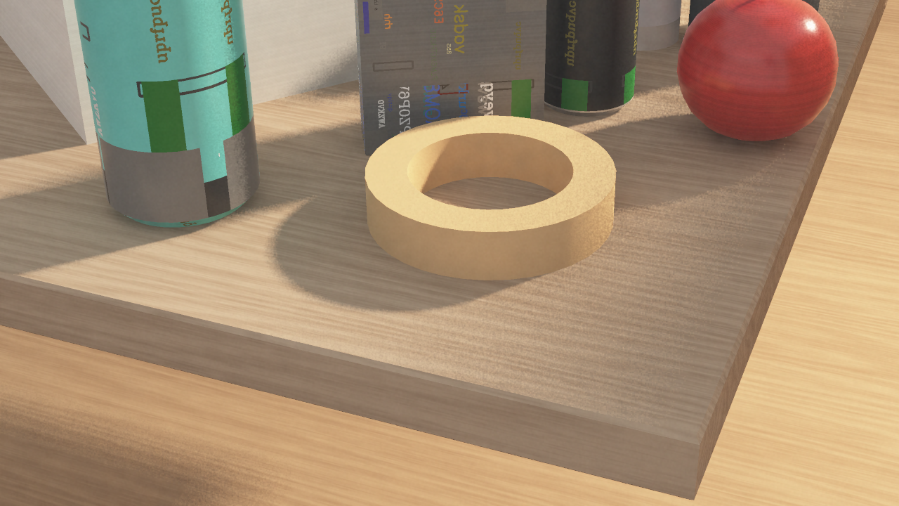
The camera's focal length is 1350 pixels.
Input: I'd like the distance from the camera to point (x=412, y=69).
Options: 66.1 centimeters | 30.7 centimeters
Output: 66.1 centimeters
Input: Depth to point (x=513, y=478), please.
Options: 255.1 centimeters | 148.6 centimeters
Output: 148.6 centimeters
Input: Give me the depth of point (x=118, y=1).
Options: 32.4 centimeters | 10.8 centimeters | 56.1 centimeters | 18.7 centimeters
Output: 56.1 centimeters
